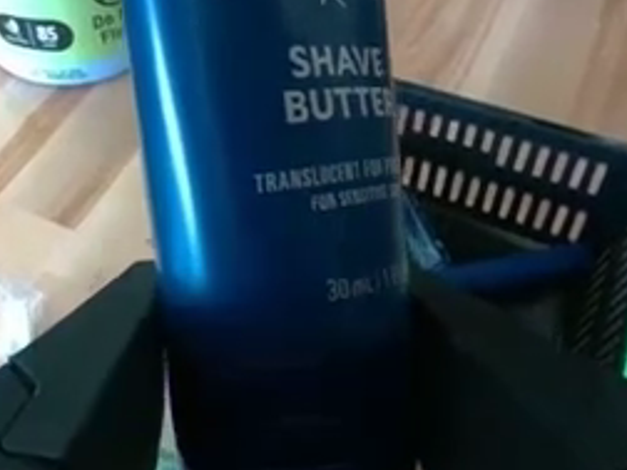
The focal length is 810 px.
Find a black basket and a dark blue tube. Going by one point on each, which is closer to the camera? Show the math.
Black basket: at (516, 182), depth ≈ 31.7 cm
Dark blue tube: at (252, 95), depth ≈ 8.5 cm
Comparison: 8.5 < 31.7
Closer: dark blue tube
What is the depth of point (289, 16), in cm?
8.5
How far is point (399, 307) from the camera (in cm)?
9.2
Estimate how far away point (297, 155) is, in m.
0.086
